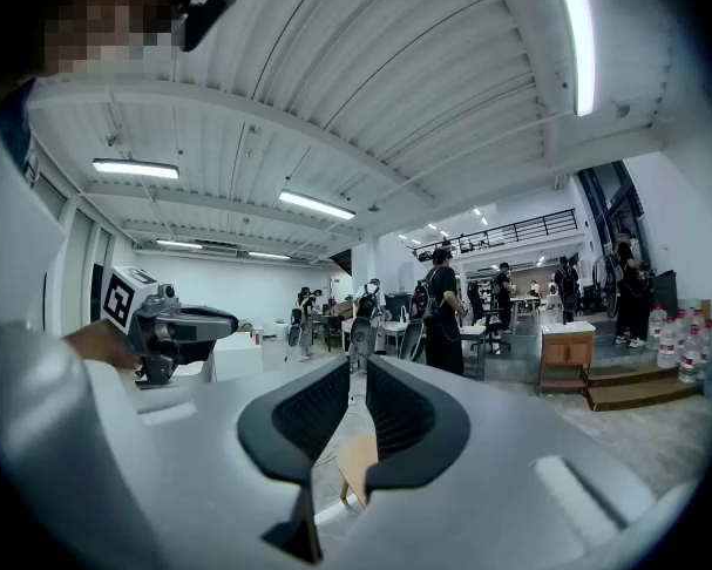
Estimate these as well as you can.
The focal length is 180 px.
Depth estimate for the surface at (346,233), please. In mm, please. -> 4019mm
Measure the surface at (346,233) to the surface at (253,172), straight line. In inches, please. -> 94.5in
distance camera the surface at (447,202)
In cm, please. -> 254.7cm
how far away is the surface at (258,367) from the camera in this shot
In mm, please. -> 2521mm
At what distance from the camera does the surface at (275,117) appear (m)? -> 1.082m
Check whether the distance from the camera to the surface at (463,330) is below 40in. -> No
